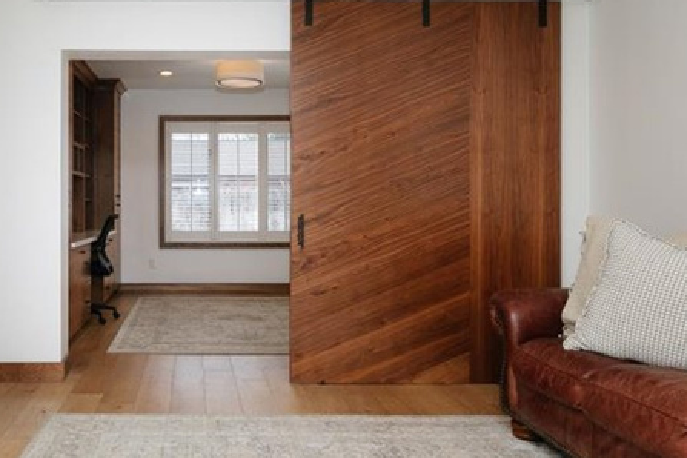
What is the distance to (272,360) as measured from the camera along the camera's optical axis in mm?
5226

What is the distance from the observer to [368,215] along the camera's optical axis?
182 inches

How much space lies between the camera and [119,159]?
27.3ft

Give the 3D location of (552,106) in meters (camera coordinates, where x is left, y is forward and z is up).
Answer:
(-1.22, 4.87, 0.75)

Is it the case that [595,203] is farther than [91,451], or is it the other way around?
[595,203]

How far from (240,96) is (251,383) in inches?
203

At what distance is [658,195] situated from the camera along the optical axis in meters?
4.32

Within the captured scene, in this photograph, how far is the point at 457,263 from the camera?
4743mm

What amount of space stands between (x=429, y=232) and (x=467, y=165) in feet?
1.54

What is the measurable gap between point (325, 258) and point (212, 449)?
1.65 meters

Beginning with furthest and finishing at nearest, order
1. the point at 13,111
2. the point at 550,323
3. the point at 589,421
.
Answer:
1. the point at 13,111
2. the point at 550,323
3. the point at 589,421

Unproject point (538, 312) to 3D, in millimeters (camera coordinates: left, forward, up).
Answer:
(-827, 3568, -368)

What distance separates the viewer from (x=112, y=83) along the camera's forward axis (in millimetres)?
7805

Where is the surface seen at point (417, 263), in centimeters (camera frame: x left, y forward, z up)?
(-41, 469, -21)

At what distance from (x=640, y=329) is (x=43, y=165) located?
10.5ft

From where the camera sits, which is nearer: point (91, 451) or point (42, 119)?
point (91, 451)

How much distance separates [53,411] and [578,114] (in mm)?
3563

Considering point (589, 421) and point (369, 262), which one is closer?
point (589, 421)

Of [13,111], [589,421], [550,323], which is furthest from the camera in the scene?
[13,111]

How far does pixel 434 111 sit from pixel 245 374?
200cm

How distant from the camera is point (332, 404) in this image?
13.5ft

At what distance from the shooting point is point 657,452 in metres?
2.47

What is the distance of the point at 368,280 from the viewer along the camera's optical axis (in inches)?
183
